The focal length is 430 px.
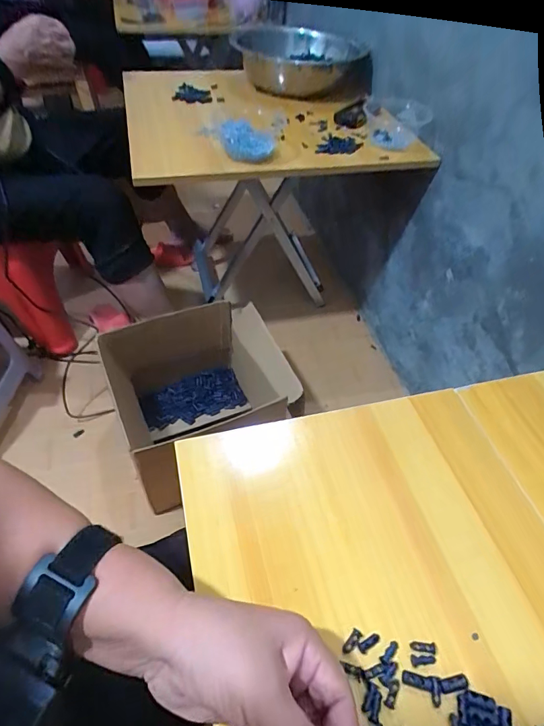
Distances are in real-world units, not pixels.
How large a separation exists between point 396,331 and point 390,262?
0.180m

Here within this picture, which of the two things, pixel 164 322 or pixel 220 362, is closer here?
pixel 164 322

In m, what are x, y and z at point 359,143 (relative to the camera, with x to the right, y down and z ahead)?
(0.188, -0.471, 0.916)

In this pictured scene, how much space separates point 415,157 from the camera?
854 mm

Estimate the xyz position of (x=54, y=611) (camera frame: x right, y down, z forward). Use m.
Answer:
(-0.119, 0.136, 0.235)

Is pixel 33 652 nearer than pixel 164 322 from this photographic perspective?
Yes

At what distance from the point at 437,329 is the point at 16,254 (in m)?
0.942

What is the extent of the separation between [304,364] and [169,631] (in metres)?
1.032

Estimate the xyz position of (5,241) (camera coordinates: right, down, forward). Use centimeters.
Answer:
(-56.4, -25.7, 90.2)

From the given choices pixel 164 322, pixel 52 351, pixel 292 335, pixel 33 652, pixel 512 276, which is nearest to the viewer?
pixel 33 652

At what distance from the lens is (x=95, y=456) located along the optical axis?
3.080ft

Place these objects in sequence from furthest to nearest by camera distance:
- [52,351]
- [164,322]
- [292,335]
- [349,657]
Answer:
[292,335], [52,351], [164,322], [349,657]

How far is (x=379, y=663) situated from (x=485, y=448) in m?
0.218

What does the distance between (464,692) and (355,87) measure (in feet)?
4.040

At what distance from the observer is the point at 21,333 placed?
3.524ft

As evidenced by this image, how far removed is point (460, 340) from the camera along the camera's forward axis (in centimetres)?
91.5

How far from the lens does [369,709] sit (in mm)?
274

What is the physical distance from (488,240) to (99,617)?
0.846 m

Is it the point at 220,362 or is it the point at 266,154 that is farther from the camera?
the point at 220,362

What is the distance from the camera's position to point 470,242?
33.08 inches

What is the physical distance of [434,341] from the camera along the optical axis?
1004 mm

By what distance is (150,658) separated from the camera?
0.761 ft

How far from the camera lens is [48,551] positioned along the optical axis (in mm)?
244
